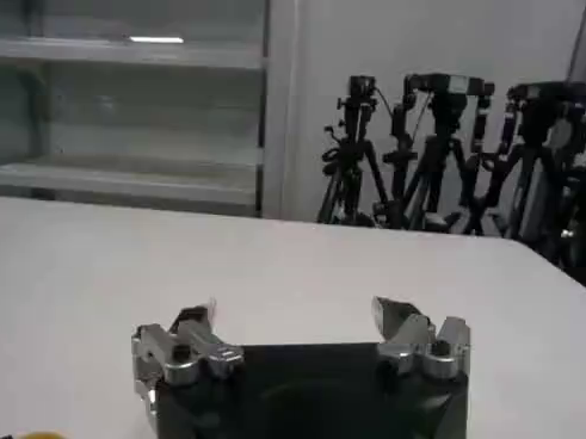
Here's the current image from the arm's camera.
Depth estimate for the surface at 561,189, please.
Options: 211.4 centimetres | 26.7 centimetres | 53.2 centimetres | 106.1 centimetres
106.1 centimetres
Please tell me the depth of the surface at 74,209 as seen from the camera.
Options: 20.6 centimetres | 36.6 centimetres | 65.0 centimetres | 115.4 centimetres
65.0 centimetres
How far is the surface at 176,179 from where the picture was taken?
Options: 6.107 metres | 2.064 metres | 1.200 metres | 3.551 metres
1.200 metres
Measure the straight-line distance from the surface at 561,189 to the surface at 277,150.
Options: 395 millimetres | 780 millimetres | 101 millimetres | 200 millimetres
780 millimetres
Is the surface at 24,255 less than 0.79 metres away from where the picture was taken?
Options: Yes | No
Yes
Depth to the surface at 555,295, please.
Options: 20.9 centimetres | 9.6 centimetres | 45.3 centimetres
45.3 centimetres
